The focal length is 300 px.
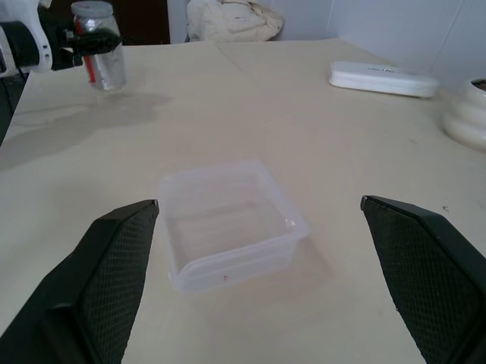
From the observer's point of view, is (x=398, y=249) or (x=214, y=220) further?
(x=214, y=220)

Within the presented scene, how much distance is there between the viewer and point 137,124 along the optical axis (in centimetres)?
41.5

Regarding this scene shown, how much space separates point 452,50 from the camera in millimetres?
595

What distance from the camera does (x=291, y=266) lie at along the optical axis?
0.819ft

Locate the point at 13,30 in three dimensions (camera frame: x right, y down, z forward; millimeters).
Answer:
(-229, -158, 310)

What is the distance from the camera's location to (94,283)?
0.060 meters

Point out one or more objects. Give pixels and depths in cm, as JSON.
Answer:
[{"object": "jar", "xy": [102, 56], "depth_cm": 40.1}]

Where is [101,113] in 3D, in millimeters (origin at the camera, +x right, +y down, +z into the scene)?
(-193, -100, 433)

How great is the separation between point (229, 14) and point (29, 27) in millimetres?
998

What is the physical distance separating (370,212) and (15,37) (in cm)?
38.1

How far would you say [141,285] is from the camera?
84 millimetres

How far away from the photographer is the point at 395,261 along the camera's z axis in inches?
3.24

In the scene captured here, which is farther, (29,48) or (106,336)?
(29,48)

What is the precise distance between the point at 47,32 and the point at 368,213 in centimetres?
38.8

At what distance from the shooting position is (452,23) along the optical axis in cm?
58.5

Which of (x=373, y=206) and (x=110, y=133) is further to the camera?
(x=110, y=133)

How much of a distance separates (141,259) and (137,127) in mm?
353

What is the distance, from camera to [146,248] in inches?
3.55
